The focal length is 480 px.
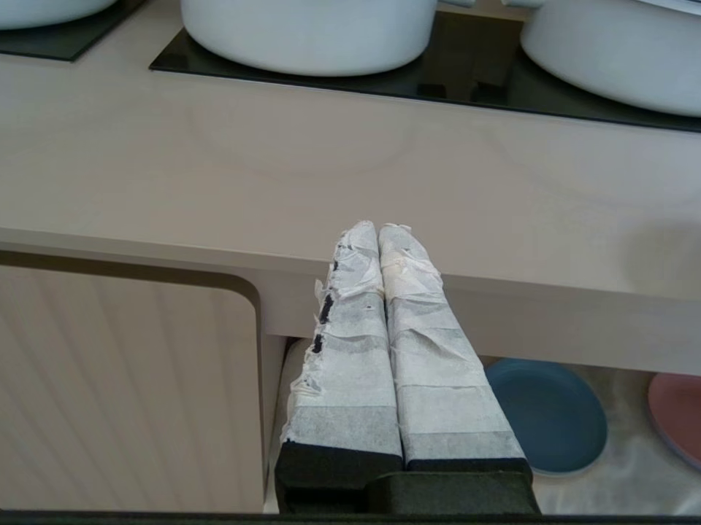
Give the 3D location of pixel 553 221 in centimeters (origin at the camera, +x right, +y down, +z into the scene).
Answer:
(16.7, -3.4, 39.6)

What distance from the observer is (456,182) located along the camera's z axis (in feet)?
1.387

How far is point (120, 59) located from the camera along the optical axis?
0.536 m

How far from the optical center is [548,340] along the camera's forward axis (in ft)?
1.299

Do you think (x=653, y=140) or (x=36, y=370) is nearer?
(x=36, y=370)

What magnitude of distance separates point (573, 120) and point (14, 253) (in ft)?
1.858

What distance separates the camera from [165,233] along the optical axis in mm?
327

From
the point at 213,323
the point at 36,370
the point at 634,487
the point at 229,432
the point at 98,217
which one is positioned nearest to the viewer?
the point at 98,217

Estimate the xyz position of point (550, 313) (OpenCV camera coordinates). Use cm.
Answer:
(15.2, 3.9, 36.7)

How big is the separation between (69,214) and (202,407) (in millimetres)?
229

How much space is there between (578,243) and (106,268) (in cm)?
36.2

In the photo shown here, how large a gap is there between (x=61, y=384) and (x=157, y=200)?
0.232 metres

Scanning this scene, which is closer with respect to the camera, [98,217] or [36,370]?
[98,217]

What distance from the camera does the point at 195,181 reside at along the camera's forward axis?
0.377 metres

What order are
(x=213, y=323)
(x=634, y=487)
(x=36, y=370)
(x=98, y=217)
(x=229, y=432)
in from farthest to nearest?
(x=634, y=487) > (x=229, y=432) > (x=36, y=370) > (x=213, y=323) > (x=98, y=217)

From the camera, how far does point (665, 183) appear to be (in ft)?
1.541

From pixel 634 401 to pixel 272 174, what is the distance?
0.725 metres

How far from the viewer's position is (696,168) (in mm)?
501

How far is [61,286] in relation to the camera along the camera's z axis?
0.354 metres

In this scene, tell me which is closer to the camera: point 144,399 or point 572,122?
point 144,399

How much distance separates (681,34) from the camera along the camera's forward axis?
511 mm

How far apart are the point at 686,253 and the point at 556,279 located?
0.433 ft

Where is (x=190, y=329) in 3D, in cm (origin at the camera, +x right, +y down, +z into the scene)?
(-13.0, 5.4, 38.1)
